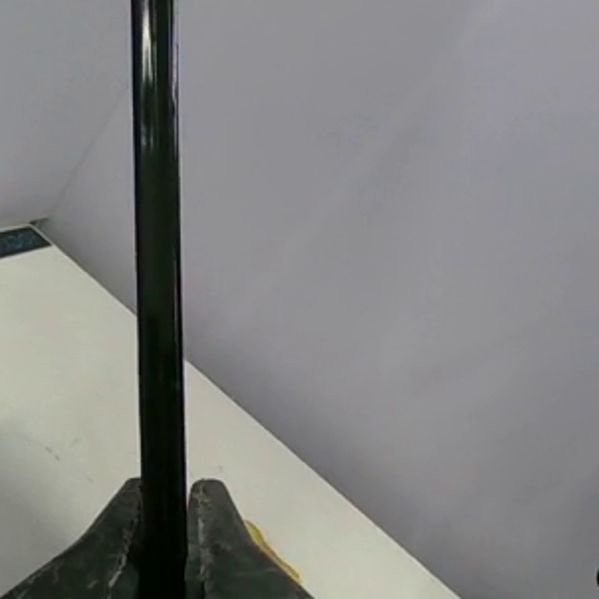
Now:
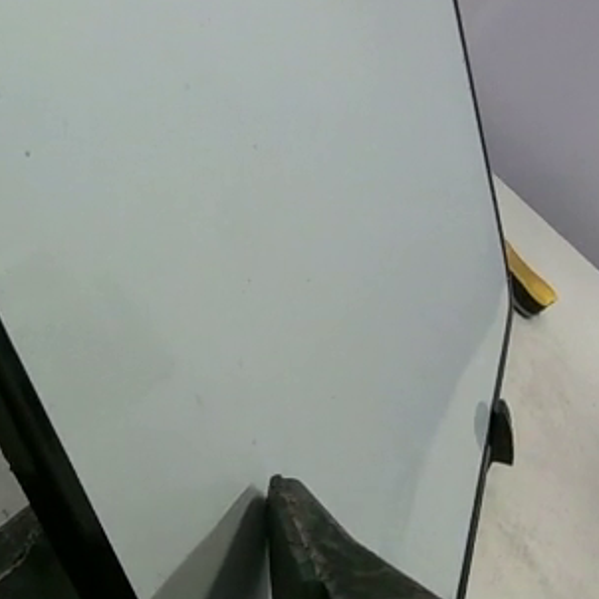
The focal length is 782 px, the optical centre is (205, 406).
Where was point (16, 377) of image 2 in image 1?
moved
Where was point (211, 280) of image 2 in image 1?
out of view
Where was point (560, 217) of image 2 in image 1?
[331, 468]
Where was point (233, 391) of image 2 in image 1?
out of view
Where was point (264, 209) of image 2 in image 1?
out of view
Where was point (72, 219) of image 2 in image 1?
out of view
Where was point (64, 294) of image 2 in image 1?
out of view
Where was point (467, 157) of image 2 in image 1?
hidden
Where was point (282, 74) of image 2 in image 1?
out of view
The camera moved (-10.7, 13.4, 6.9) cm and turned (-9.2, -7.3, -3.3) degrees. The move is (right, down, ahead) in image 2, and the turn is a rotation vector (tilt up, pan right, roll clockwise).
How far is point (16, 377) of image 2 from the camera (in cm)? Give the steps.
Same point in image 1: it moved, so can't triangulate
Depth ≈ 10.1 cm
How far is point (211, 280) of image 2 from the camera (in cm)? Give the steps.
Same point in image 1: out of view, so can't triangulate
Depth ≈ 14.8 cm
